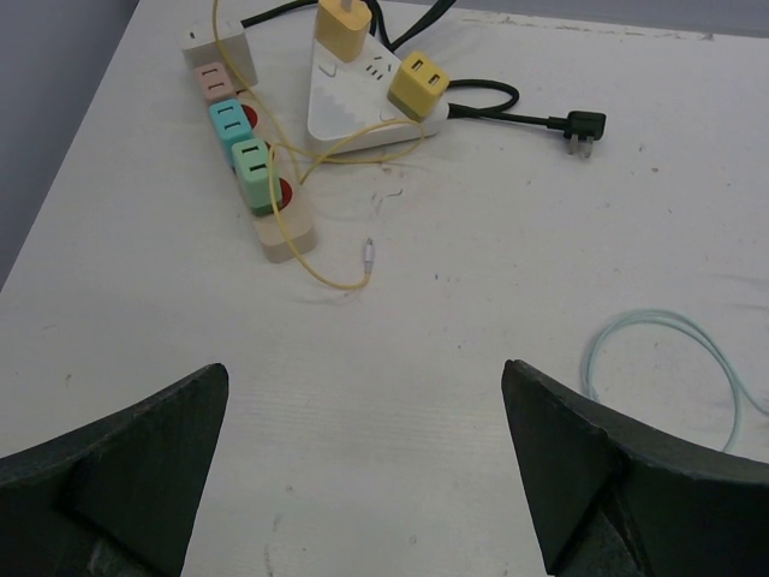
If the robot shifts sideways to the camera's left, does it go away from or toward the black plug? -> away from
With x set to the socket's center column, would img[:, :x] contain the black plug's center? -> no
